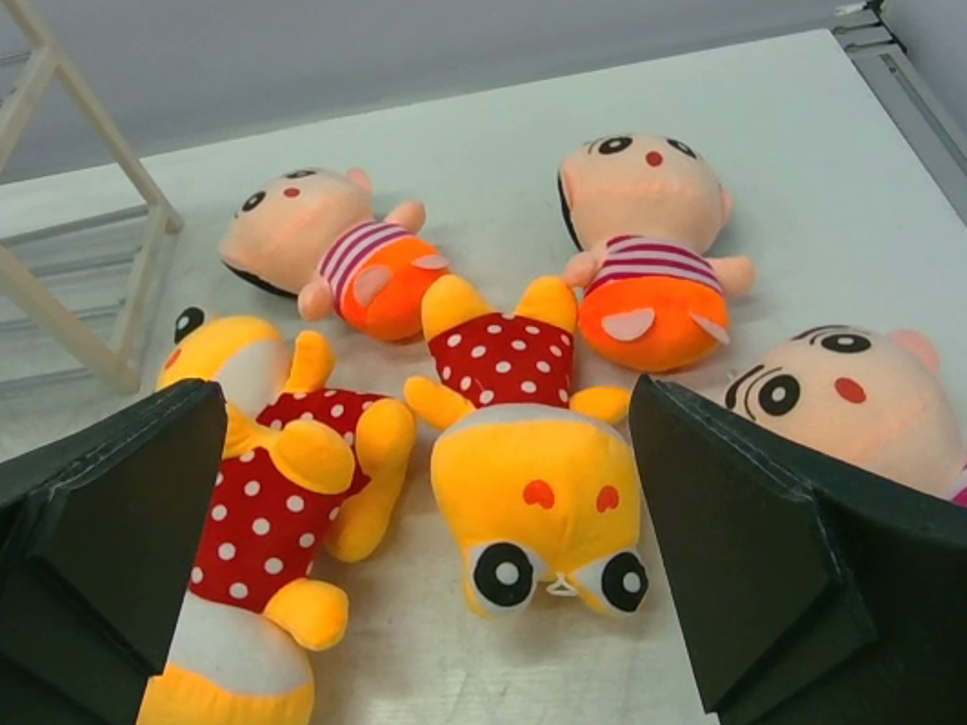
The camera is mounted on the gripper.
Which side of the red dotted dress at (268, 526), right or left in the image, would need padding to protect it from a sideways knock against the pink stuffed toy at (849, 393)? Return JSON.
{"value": "right"}

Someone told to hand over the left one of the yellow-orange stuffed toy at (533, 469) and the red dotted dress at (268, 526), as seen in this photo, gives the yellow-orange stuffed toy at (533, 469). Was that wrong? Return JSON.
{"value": "yes"}

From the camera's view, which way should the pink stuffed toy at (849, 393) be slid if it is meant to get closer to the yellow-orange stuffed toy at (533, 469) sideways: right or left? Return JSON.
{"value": "left"}

